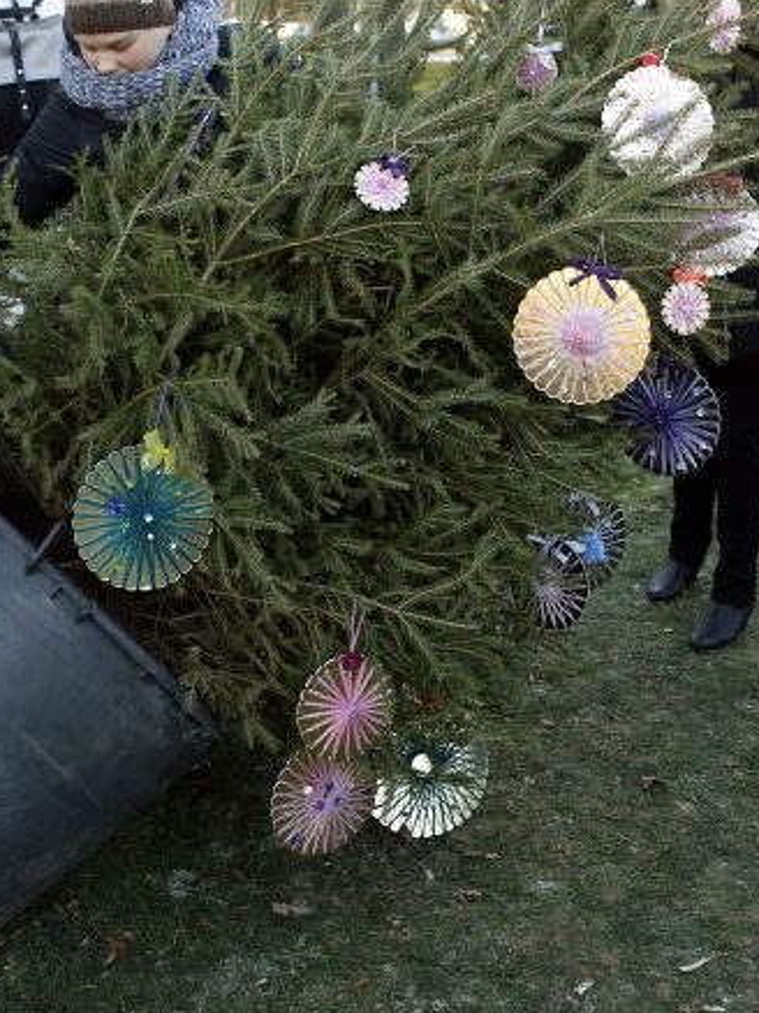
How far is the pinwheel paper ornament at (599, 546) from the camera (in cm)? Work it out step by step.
Edges: (587, 496), (597, 587)
Real size ≈ 17.6 cm
Size in the image = sqrt((597 - 587)^2 + (587 - 496)^2) = 92 px
Focal length ≈ 1430 px
Distance = focal length * real size / size in the image = 1430 * 17.6 / 92 = 273.6 cm
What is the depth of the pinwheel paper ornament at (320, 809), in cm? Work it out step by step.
Edges: (308, 751), (308, 856)
Real size ≈ 17.2 cm
Size in the image = 856 - 751 = 105 px
Distance = focal length * real size / size in the image = 1430 * 17.2 / 105 = 234.2 cm
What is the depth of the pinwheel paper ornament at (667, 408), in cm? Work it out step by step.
Edges: (631, 382), (709, 460)
Real size ≈ 21.2 cm
Size in the image = sqrt((709 - 631)^2 + (460 - 382)^2) = 110 px
Distance = focal length * real size / size in the image = 1430 * 21.2 / 110 = 275.6 cm
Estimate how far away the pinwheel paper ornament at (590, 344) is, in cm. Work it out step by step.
Edges: (510, 334), (653, 334)
Real size ≈ 21.3 cm
Size in the image = 653 - 510 = 143 px
Distance = focal length * real size / size in the image = 1430 * 21.3 / 143 = 213.0 cm
